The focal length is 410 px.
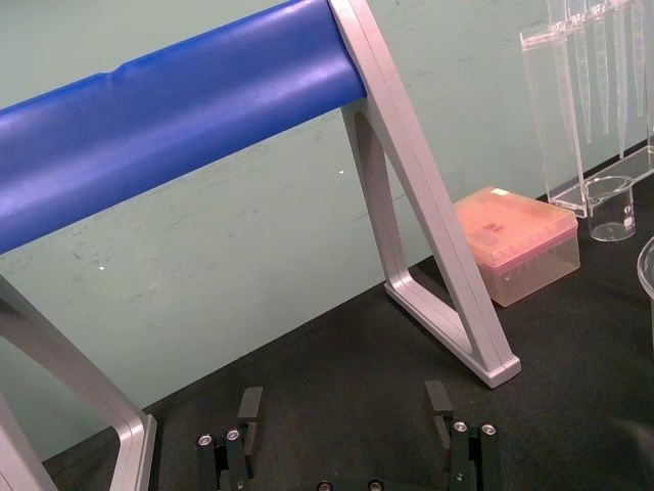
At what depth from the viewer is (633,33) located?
0.937ft

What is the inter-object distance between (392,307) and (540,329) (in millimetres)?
131

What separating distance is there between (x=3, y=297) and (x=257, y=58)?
232mm

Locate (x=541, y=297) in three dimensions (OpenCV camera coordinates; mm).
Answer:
(163, 40, 313)

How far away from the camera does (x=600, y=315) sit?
278 mm

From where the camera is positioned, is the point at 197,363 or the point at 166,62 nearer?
the point at 166,62

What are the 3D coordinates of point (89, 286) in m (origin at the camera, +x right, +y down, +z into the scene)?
(-0.366, 0.063, 0.612)

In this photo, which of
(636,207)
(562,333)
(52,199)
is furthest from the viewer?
(636,207)

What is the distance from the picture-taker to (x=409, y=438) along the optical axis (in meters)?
0.260

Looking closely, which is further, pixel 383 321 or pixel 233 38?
pixel 383 321

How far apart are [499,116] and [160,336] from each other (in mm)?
692

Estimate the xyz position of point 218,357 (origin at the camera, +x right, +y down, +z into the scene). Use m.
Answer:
(-0.197, 0.196, 0.709)

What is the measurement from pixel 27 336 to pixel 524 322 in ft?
1.185

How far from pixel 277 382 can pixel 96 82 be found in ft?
0.870

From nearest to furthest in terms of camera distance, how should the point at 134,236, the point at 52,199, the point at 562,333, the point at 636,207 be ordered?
1. the point at 52,199
2. the point at 562,333
3. the point at 636,207
4. the point at 134,236

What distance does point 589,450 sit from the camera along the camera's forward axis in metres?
0.211

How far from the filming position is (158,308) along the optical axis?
0.649 m

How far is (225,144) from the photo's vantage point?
0.740 ft

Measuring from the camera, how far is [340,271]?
0.709 metres

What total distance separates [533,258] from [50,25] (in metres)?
0.602

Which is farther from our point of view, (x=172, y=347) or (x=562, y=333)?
(x=172, y=347)

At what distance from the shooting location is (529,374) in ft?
0.863

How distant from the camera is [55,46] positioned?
1.649 feet
